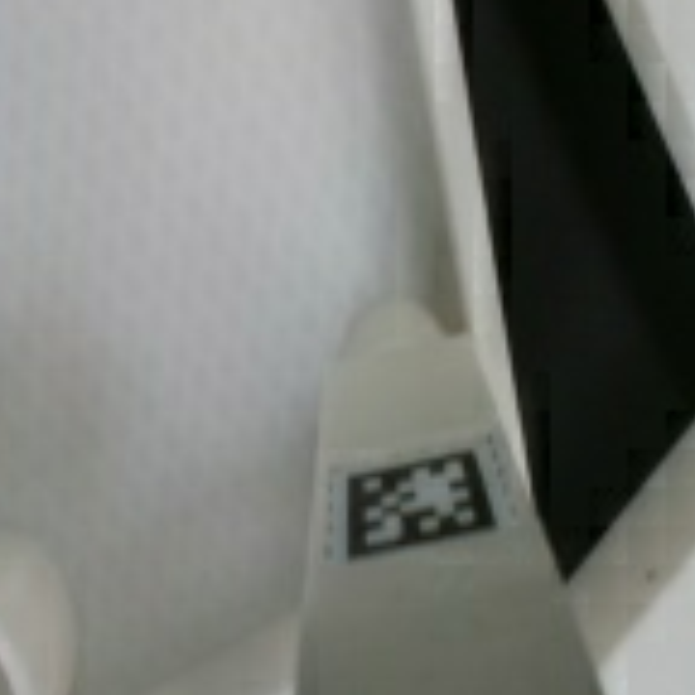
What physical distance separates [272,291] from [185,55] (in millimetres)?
36

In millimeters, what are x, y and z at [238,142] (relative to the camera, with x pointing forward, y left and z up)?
(182, 25, 27)

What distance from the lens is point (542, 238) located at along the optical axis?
183 mm

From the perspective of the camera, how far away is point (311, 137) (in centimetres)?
18.0

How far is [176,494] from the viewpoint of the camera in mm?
195

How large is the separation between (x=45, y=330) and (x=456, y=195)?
10.2cm

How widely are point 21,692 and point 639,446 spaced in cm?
15.2

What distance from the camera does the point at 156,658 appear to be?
0.20m

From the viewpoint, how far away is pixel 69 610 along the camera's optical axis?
0.20 meters

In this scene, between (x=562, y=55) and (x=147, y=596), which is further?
(x=147, y=596)

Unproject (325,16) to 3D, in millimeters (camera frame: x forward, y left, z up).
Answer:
(176, 5, 42)

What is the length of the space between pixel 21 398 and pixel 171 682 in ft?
0.18

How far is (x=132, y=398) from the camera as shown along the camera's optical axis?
0.19 metres

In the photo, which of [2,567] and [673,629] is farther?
[2,567]

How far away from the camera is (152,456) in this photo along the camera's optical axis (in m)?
0.20

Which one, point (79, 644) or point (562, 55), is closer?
point (562, 55)

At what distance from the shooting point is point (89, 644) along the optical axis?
0.667ft

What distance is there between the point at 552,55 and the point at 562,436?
0.05 metres

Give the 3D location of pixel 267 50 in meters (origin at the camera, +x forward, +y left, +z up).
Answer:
(0.178, 0.018, 0.038)

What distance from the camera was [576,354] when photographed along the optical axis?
0.610ft

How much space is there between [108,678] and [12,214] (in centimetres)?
7.0
